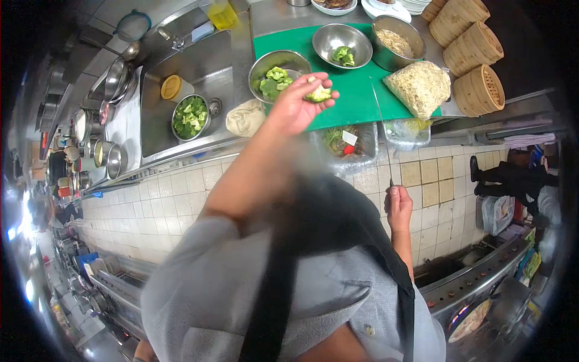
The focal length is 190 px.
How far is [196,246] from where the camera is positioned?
8.00 inches

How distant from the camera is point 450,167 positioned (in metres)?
1.180

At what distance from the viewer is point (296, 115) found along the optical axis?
321mm

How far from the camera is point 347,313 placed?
0.127 meters

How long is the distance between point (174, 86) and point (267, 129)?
2.551 feet

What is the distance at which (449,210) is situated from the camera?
1.217 m

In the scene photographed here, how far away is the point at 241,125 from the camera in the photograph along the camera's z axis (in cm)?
51.6

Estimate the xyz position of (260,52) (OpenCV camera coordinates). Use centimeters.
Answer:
(-10.1, -44.5, 52.4)

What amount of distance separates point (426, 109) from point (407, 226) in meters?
0.323

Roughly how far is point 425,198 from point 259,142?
1506 millimetres

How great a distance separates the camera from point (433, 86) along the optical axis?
35.2 centimetres

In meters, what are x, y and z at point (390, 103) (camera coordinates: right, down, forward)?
(0.303, -0.236, 0.462)

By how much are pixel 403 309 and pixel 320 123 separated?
1.572 ft

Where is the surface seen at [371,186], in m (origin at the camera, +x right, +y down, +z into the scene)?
(0.606, 0.032, 1.288)

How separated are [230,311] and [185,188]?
66.82 inches

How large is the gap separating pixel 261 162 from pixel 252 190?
5.3cm

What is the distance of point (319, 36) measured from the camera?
1.365 feet

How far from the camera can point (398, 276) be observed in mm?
193
